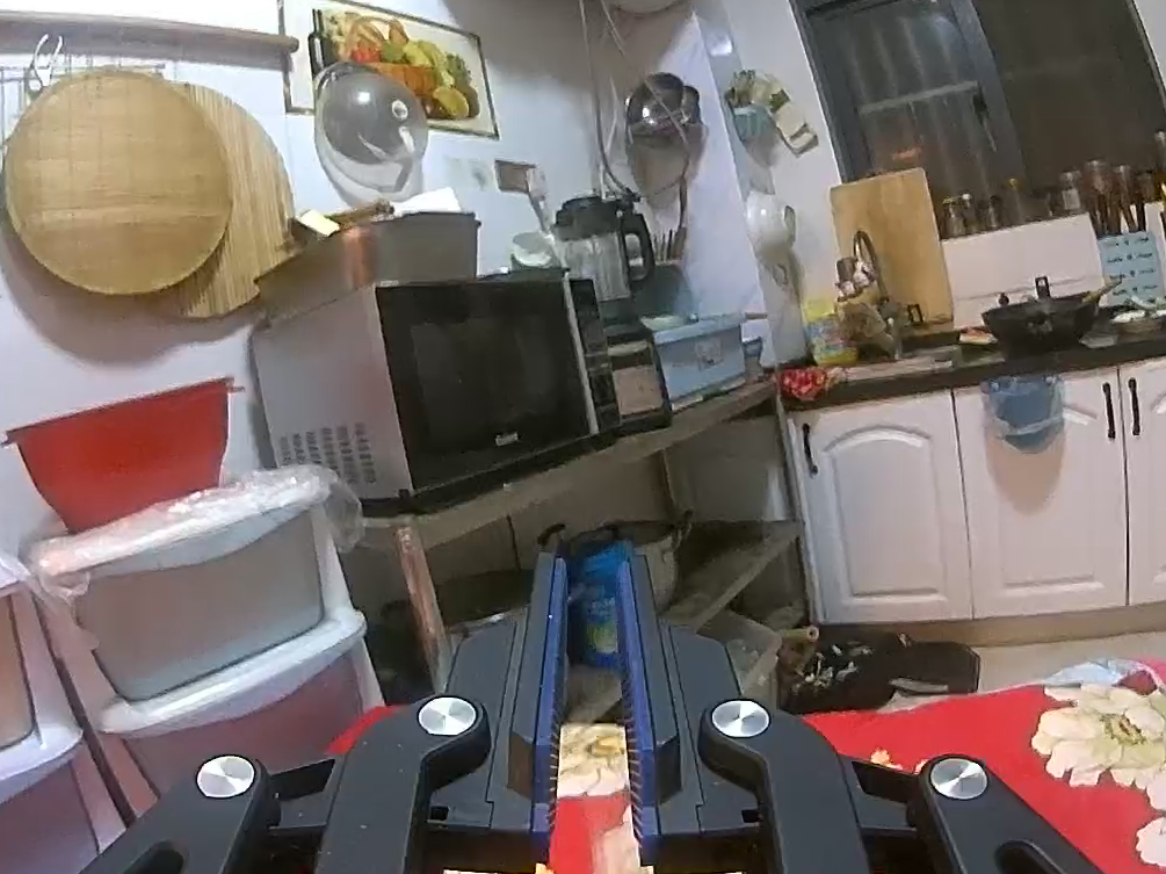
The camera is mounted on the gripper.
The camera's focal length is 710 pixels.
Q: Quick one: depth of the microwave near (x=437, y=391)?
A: 88.6 centimeters
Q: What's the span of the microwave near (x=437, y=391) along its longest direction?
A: 55.5 centimeters
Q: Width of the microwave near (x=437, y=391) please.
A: 27.7 centimeters
